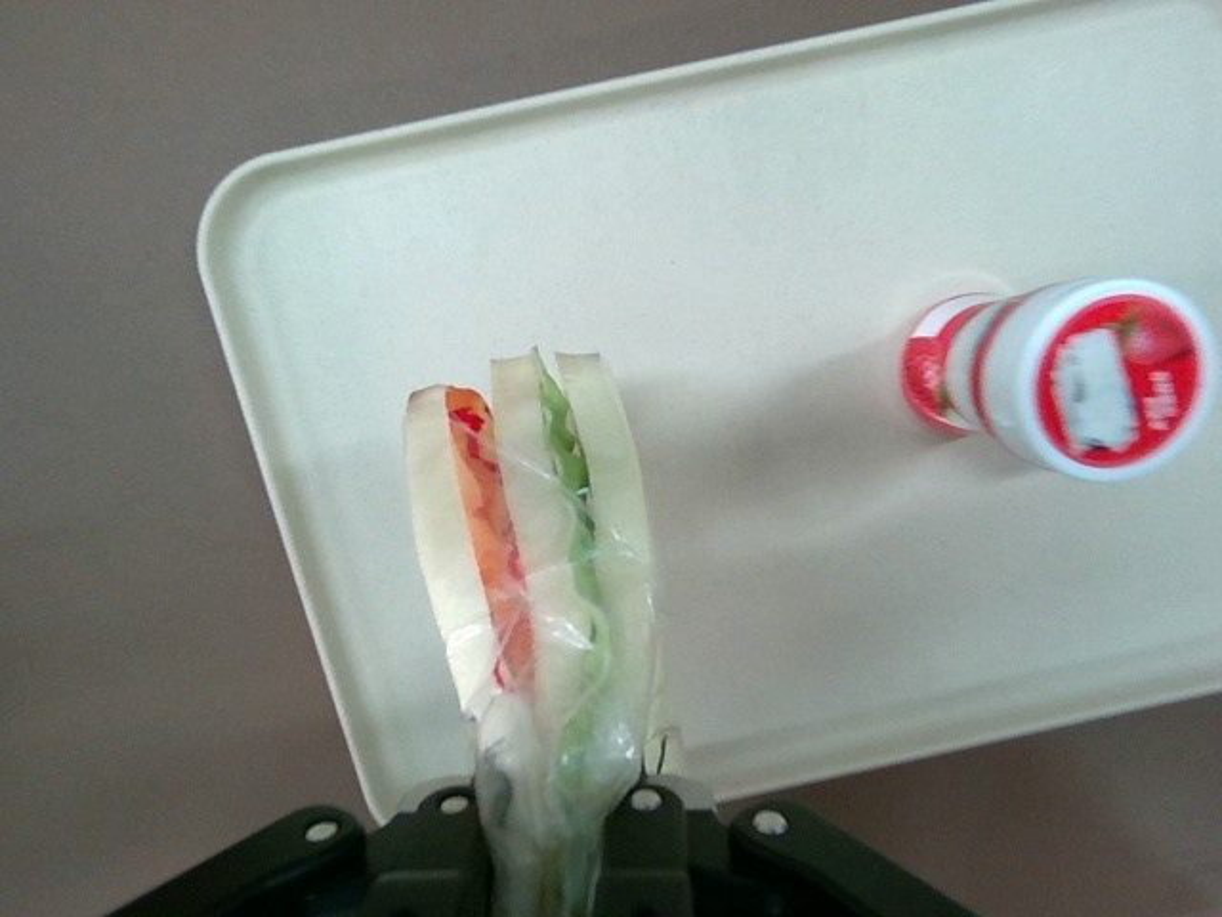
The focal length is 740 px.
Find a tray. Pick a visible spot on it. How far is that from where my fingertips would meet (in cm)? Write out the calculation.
Where the fingertips would meet: at (561, 707), depth ~ 16.3 cm
Tray: at (739, 224), depth ~ 25.8 cm
Forward = object depth - fingertip depth = 25.8 - 16.3 = 9.5 cm
Right of the fingertips ~ 5.5 cm
Down from the fingertips ~ -13.8 cm
Distance = sqrt(forward**2 + right**2 + down**2) = sqrt(9.5**2 + 5.5**2 + (-13.8)**2) = 17.6 cm
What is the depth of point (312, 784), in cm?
29.4
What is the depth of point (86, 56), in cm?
24.3
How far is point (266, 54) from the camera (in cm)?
24.4
